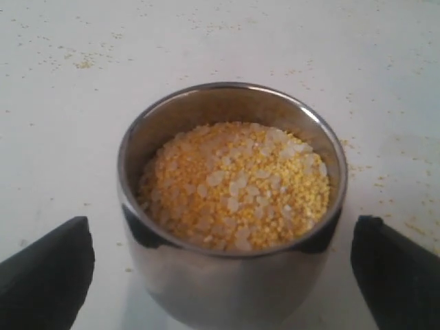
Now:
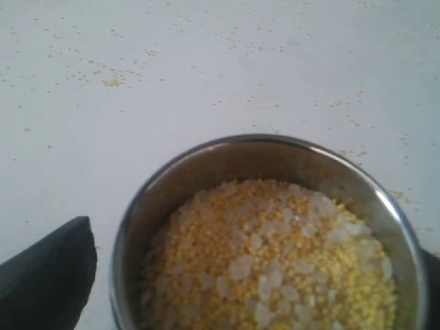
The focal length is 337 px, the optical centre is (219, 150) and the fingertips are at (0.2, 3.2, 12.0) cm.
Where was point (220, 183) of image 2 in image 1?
[195, 127]
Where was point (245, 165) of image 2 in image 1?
[214, 112]
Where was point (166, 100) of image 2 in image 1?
[137, 78]
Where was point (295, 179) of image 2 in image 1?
[256, 119]
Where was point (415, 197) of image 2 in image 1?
[358, 143]
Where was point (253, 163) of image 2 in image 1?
[221, 110]
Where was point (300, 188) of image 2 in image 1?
[259, 125]
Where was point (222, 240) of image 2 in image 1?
[200, 162]
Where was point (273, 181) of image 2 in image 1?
[238, 122]
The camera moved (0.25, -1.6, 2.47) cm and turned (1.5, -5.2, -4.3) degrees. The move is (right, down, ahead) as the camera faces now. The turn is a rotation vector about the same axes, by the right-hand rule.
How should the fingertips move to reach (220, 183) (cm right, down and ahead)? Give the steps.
Same point in image 1: (195, 127)
Lens distortion: small
Corrected for the turn = (195, 127) rotated by (-1.5, 5.2, 4.3) degrees = (227, 135)
Shift in y = 135 − 183 = -48 px
Pixels from centre = 135 − 150 = -15 px
Depth = (focal length × move down − pixels from centre × move ahead) ÷ shift = (337 × (-1.6) − (-15) × 2.47) ÷ (-48) = (-539.2 − (-37.05)) ÷ (-48) = -502.15 ÷ (-48) = 10.5 cm
Right of the camera = (x − centre x) × depth ÷ focal length = (220 − 219) × 10.5 ÷ 337 = 0.0 cm
Down from the camera = (y − centre y) × depth ÷ focal length = (183 − 150) × 10.5 ÷ 337 = 1.0 cm
From the fingertips = (right, down, depth) − fingertips = (0.0, 1.0, 10.5) − (0.2, 3.2, 12.0) = (-0.2, -2.2, -1.5) cm
Would closing now pinch that exact spot? no
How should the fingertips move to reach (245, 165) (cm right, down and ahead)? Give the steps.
Same point in image 1: (214, 112)
Lens distortion: small
Corrected for the turn = (214, 112) rotated by (-1.5, 5.2, 4.3) degrees = (247, 122)
Shift in y = 122 − 165 = -43 px
Pixels from centre = 122 − 150 = -28 px
Depth = (focal length × move down − pixels from centre × move ahead) ÷ shift = (337 × (-1.6) − (-28) × 2.47) ÷ (-43) = (-539.2 − (-69.16)) ÷ (-43) = -470.04 ÷ (-43) = 10.9 cm
Right of the camera = (x − centre x) × depth ÷ focal length = (245 − 219) × 10.9 ÷ 337 = 0.8 cm
Down from the camera = (y − centre y) × depth ÷ focal length = (165 − 150) × 10.9 ÷ 337 = 0.5 cm
From the fingertips = (right, down, depth) − fingertips = (0.8, 0.5, 10.9) − (0.2, 3.2, 12.0) = (0.6, -2.7, -1.1) cm
Would closing now pinch that exact spot? no
